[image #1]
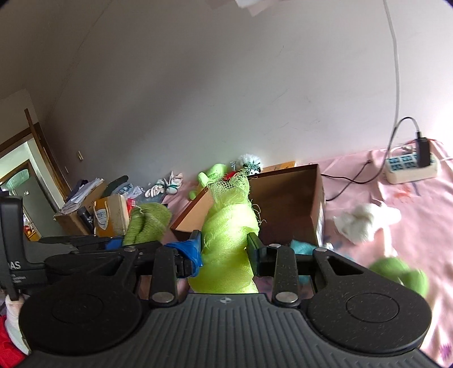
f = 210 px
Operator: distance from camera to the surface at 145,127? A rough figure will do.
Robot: 99 cm or so.
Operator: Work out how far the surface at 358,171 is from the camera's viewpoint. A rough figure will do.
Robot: Around 53 cm.
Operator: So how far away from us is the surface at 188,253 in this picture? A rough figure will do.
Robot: Roughly 10 cm.
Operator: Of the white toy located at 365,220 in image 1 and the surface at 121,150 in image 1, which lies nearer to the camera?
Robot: The white toy located at 365,220 in image 1 is closer to the camera.
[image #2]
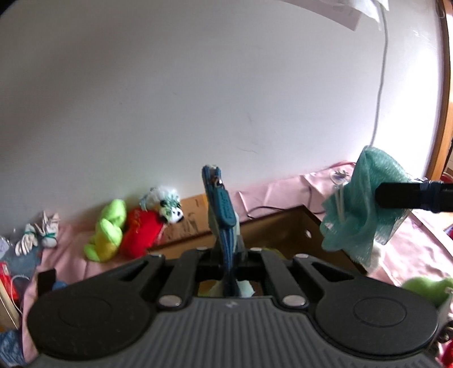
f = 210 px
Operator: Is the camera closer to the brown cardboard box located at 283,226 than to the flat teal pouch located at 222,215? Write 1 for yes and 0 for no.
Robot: 0
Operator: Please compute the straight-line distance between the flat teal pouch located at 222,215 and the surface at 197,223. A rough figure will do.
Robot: My estimate is 45 cm.
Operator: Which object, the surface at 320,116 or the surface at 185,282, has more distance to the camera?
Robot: I think the surface at 320,116.
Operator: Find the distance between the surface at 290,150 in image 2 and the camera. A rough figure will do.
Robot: Estimated at 65 cm.
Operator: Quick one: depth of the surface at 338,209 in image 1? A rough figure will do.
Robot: About 45 cm.
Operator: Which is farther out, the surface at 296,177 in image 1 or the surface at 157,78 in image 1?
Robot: I'd go with the surface at 157,78 in image 1.
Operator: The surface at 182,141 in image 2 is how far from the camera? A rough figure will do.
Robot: Estimated at 54 cm.
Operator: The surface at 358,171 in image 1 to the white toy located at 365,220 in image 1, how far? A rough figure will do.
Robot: Roughly 29 cm.
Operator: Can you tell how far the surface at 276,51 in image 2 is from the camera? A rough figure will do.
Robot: Maybe 48 cm.
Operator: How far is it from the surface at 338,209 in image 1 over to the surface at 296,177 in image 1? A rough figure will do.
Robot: 13 cm or so.
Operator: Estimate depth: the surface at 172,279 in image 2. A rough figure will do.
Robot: It's about 7 cm away.
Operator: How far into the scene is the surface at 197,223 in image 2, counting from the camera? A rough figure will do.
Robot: 54 cm.
